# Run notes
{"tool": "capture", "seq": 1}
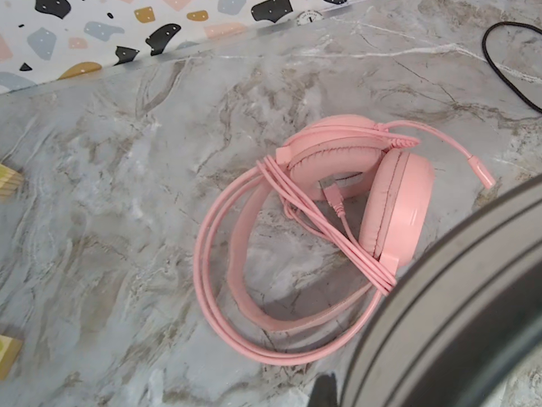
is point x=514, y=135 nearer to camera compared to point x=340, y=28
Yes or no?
Yes
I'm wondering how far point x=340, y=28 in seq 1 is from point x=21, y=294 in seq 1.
Approximately 449mm
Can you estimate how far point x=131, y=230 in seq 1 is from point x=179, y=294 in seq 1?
Approximately 85mm
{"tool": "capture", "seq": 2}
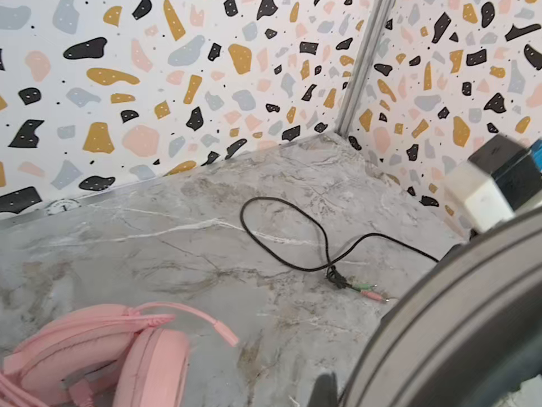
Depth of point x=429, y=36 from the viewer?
Approximately 740mm
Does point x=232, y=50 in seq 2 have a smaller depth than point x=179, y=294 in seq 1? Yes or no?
No
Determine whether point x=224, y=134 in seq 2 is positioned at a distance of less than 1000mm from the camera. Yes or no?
Yes
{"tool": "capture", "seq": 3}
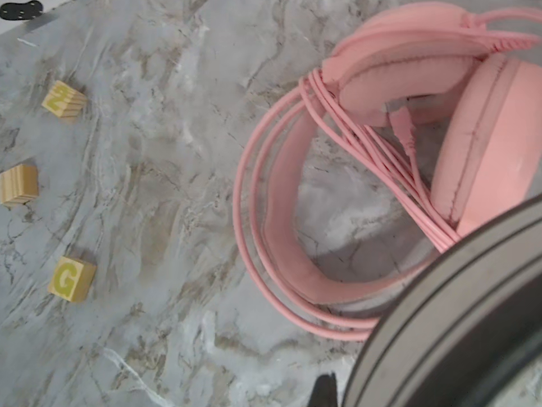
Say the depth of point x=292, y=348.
Approximately 296mm
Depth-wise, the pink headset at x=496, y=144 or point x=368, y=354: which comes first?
Point x=368, y=354
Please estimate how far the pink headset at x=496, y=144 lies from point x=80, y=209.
Approximately 374mm
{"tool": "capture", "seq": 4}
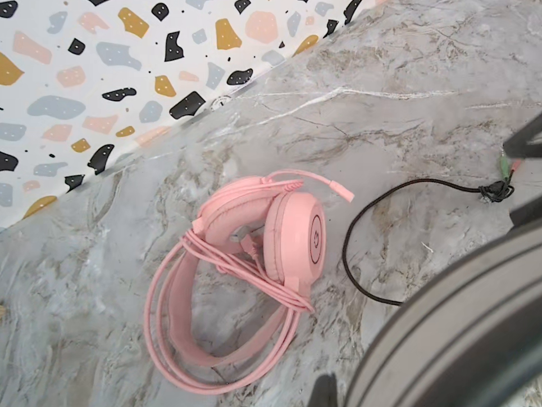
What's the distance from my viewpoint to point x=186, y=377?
Approximately 432mm
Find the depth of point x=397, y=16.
Approximately 650mm
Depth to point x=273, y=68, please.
Approximately 674mm
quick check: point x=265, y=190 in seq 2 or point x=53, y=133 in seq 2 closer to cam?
Point x=53, y=133 in seq 2
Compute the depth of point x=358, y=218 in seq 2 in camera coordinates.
Approximately 713mm
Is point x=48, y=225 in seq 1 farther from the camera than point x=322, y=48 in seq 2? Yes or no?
No
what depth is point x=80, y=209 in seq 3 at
Approximately 408mm
